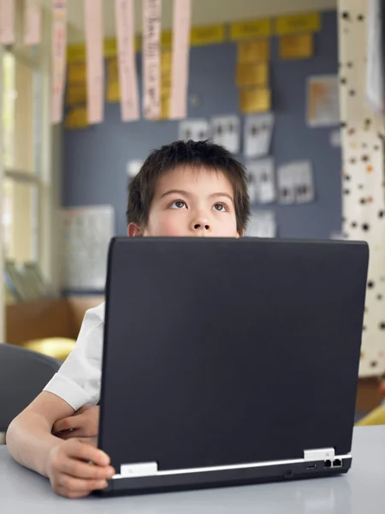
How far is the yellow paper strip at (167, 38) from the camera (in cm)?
443.0
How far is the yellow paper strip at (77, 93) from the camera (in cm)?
460.9
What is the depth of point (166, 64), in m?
4.402
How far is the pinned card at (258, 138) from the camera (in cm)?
418.8
